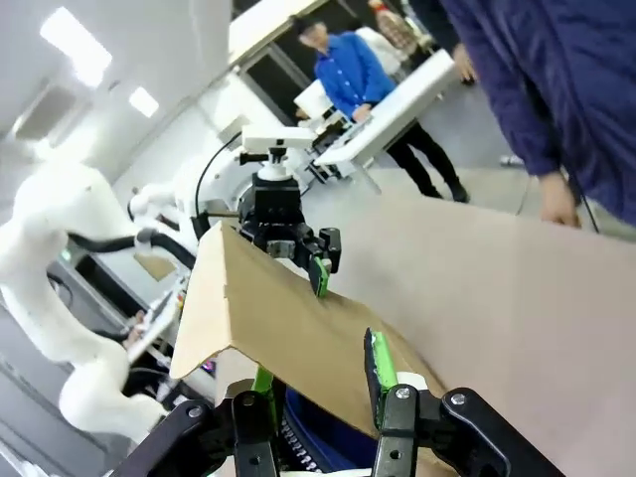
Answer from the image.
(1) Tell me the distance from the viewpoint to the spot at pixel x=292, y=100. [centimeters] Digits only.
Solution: 576.3
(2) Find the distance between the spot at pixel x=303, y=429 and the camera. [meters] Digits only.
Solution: 0.283
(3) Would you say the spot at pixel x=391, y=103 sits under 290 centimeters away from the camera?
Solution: Yes
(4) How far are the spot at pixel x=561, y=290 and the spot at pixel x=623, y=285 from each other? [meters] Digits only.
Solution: 0.071
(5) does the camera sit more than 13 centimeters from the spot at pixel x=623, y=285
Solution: Yes
